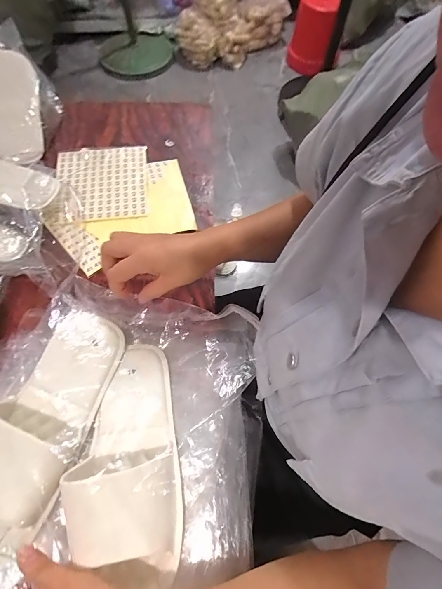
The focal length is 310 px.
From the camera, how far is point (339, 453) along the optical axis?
0.695 ft

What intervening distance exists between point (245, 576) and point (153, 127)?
71.1cm

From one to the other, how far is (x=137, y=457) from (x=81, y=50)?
2.39 meters

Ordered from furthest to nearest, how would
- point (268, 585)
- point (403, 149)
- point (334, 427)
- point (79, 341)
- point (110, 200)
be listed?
point (110, 200) → point (79, 341) → point (268, 585) → point (334, 427) → point (403, 149)

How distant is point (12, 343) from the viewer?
399mm

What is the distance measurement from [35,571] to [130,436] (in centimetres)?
13.4

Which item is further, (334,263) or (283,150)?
(283,150)

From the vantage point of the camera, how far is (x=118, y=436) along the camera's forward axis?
34.1cm

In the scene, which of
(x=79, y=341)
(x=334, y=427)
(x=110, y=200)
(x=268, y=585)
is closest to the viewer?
(x=334, y=427)

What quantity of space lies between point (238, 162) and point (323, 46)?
1.00 m

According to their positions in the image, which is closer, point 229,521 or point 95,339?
point 229,521

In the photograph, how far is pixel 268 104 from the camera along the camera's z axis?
6.056 feet

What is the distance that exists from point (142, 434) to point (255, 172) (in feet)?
4.67

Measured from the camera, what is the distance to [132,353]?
0.39 meters

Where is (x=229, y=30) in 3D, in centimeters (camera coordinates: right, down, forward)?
(4.6, -147.9, 187.6)

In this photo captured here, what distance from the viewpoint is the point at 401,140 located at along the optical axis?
0.19 meters

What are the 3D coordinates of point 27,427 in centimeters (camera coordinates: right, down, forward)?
(-22.5, 15.6, 34.7)

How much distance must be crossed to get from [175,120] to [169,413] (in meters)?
0.57

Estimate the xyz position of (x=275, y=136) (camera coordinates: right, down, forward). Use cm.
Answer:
(28.6, -82.2, 169.9)

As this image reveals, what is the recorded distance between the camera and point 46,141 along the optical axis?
59.8 centimetres

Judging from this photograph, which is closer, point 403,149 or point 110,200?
point 403,149

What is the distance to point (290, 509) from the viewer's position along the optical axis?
1.424 ft

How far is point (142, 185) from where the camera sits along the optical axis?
0.56 meters
